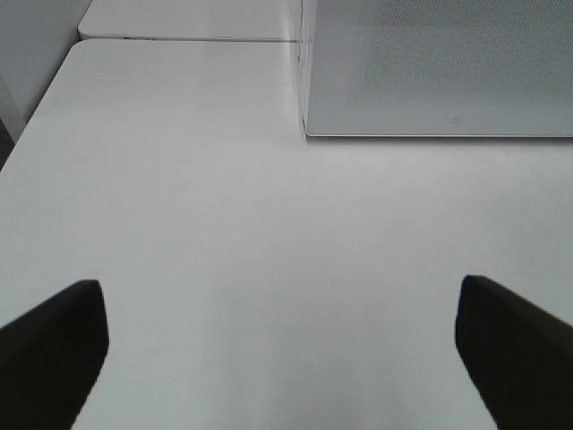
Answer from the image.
[INFO] depth of the spot at (x=339, y=392) (inches): 13
[INFO] viewer distance to the spot at (x=461, y=255) (inches): 16
[INFO] depth of the spot at (x=378, y=399) (inches): 13
[INFO] camera depth of the spot at (x=123, y=30) (inches): 27
